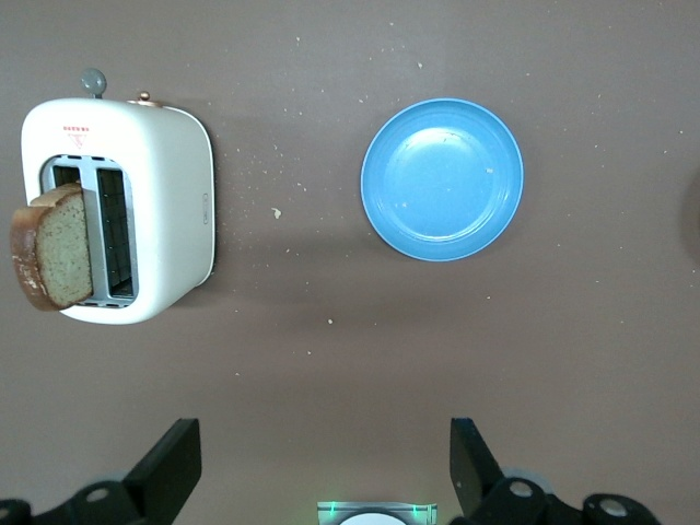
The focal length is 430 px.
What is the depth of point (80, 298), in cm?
41.1
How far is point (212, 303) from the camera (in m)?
0.598
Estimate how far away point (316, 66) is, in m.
0.510
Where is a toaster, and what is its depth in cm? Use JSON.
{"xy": [139, 159], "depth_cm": 39.0}
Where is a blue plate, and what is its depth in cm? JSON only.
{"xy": [441, 183], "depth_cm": 53.6}
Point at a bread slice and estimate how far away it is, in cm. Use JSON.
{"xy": [49, 230], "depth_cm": 36.0}
